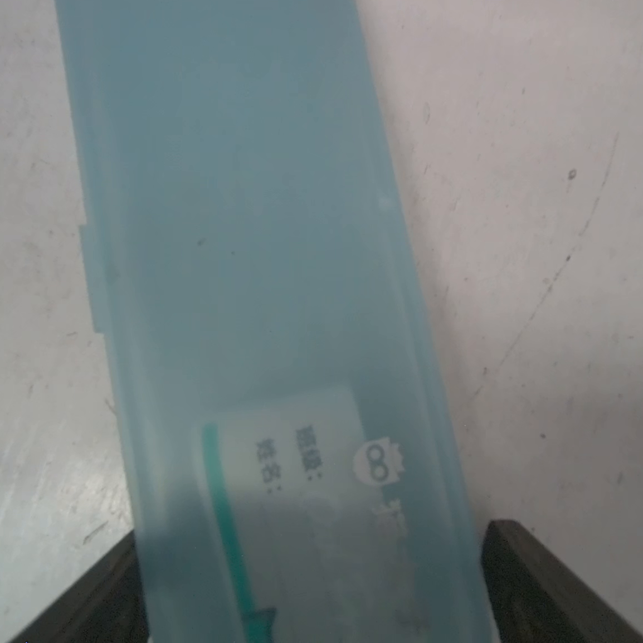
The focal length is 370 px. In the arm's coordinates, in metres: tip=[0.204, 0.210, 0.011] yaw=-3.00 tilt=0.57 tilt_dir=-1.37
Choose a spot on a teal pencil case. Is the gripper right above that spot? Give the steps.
Teal pencil case: at (310, 300)
Spot straight below the gripper: (313, 534)
Gap right in the image ~ -0.001 m
Gap up in the image ~ 0.057 m
Image right, in the arm's axes = (cos(yaw), sin(yaw)) = (cos(-3.00), sin(-3.00)) = (-0.990, -0.141)
Image up, in the arm's axes = (-sin(yaw), cos(yaw)) = (0.141, -0.990)
Move = gap right * image right + gap up * image up = -0.001 * (-0.990, -0.141) + 0.057 * (0.141, -0.990) = (0.009, -0.056) m
Target = tip + move = (0.204, 0.210) + (0.009, -0.056) = (0.213, 0.154) m
Length of the move = sqrt(0.009**2 + (-0.056)**2) = 0.057 m
Lined up (within 0.02 m)? 0.057 >= 0.02, so no
